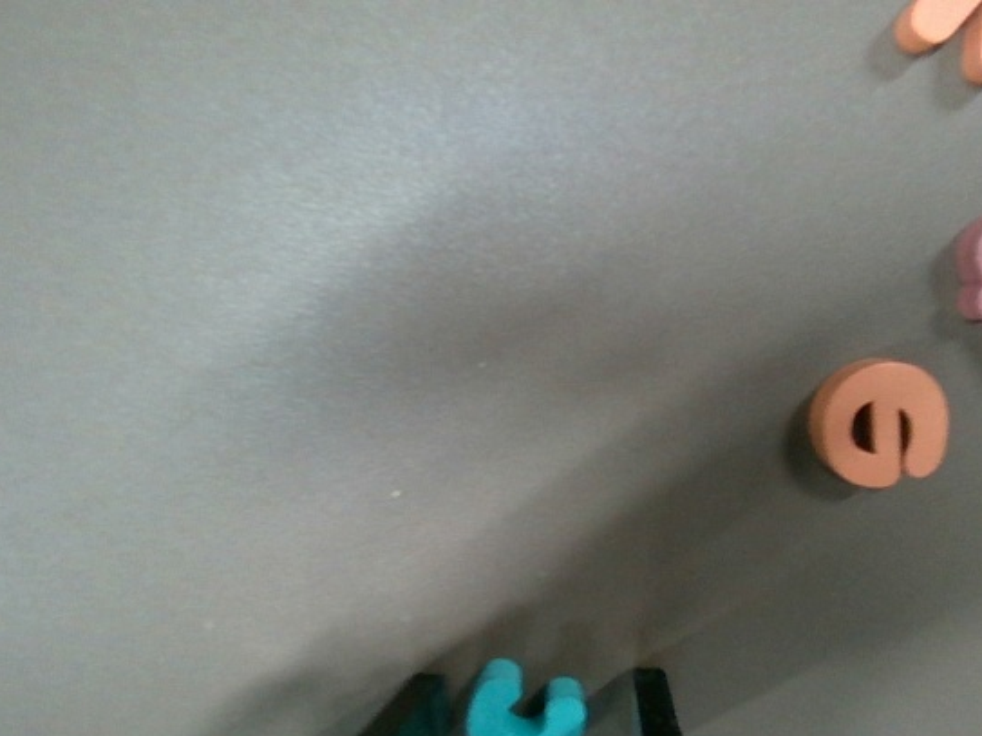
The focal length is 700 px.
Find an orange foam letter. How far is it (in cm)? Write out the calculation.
Pixel: (901, 433)
Opposite edges: (809, 424), (948, 424)
Size in the image = 948 - 809 = 139 px
Real size ~ 2.8 cm
Distance from the camera = focal length * real size / size in the image = 700 * 2.8 / 139 = 14.1 cm
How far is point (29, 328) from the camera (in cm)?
13.0
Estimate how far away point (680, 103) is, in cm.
12.8
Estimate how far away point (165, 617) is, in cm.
14.4
